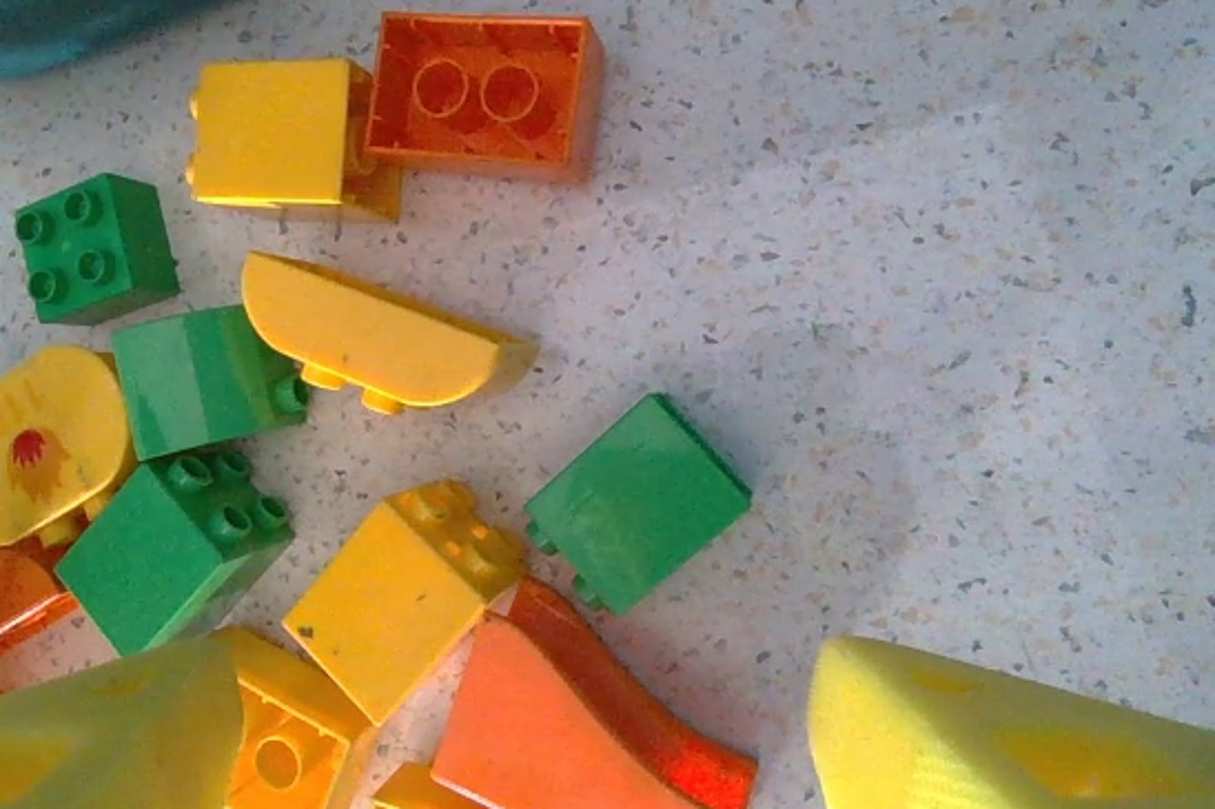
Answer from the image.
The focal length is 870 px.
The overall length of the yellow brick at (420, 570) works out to 4.6 cm.
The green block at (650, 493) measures 3.9 cm across.
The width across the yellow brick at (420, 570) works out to 3.1 cm.
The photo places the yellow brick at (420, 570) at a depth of 18.1 cm.
